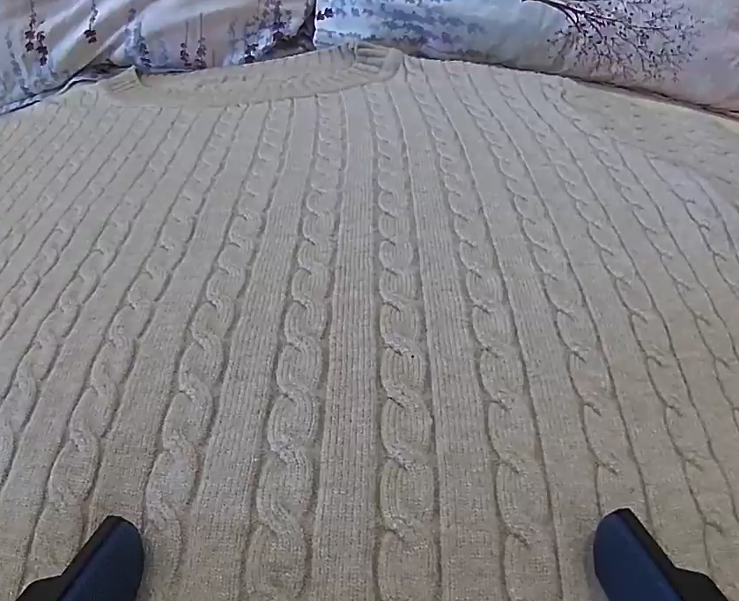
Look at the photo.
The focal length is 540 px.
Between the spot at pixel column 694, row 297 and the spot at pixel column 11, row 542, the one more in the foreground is the spot at pixel column 11, row 542.
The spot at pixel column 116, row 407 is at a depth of 12.9 centimeters.
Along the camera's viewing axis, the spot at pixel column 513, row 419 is 12.8 centimeters out.
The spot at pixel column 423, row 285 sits 17.0 centimeters from the camera.
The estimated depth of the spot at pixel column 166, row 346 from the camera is 14.7 centimeters.
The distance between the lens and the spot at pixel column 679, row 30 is 32.7 centimeters.
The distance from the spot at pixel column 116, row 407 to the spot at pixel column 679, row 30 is 43.0 centimeters.
